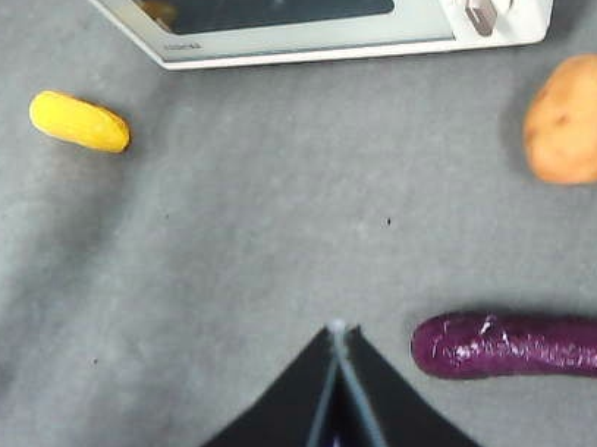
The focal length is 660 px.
How far off is the potato located at (x=581, y=119) from whoever took this picture? Give it in centimeters. -> 39.4 centimeters
For this image, determine the depth of the spot at (x=71, y=301). Give it in centimeters. -> 62.0 centimeters
From where the camera stands, is the spot at (x=113, y=200) or the spot at (x=242, y=397) closer? -> the spot at (x=242, y=397)
the depth at the spot at (x=260, y=175)? Give it in centimeters. -> 57.3 centimeters
What's the distance to the spot at (x=62, y=110) from the camera position? Give it in centimeters. -> 66.6 centimeters
Tell me the distance between the camera and the spot at (x=414, y=12). Give it in centimeters. -> 46.9 centimeters
Looking at this photo, what's the depth of the spot at (x=94, y=57)? Give it in centimeters. -> 75.8 centimeters
